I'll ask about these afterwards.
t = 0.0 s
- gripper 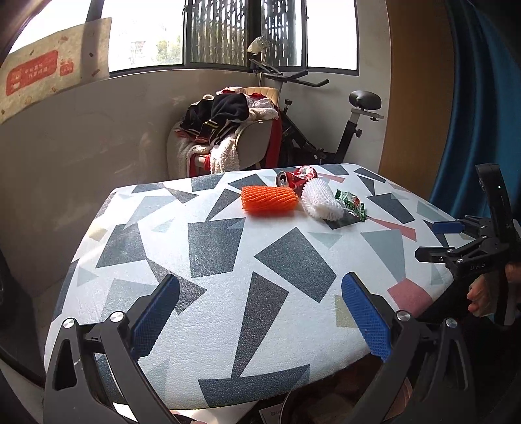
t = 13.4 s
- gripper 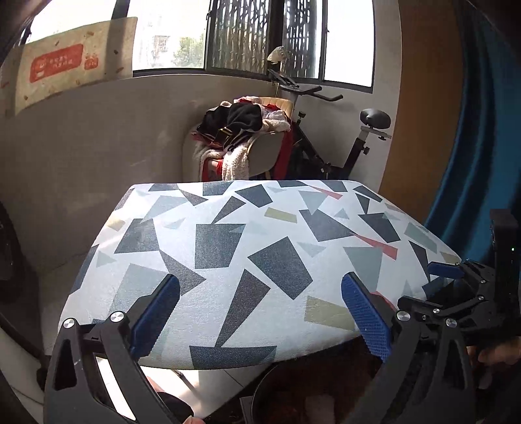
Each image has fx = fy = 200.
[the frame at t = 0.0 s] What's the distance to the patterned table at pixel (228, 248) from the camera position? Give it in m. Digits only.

0.336

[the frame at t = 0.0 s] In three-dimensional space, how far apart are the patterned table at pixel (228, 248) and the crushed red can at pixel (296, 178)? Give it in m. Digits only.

0.244

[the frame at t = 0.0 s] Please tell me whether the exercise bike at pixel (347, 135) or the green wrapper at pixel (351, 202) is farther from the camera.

exercise bike

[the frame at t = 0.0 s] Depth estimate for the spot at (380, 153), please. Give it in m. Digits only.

1.170

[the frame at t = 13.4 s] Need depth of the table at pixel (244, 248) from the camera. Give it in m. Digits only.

0.412

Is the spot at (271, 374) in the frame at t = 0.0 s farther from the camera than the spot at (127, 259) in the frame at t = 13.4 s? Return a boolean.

false

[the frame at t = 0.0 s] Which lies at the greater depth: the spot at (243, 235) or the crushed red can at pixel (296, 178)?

crushed red can at pixel (296, 178)

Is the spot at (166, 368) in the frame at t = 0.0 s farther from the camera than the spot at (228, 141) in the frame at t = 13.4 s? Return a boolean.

false

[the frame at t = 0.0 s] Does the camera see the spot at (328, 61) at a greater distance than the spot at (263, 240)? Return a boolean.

true

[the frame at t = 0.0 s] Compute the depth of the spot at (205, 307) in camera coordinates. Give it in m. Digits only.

0.237

